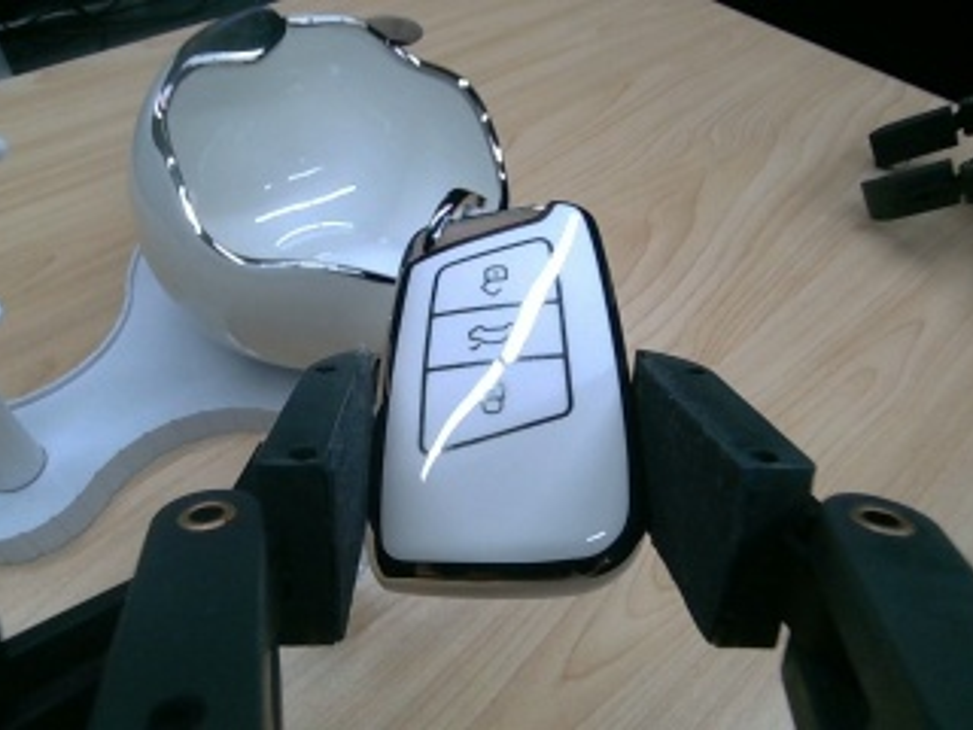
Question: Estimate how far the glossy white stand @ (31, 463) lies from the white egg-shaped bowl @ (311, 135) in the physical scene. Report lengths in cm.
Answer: 16.1 cm

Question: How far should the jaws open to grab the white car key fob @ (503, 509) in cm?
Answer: 4.1 cm

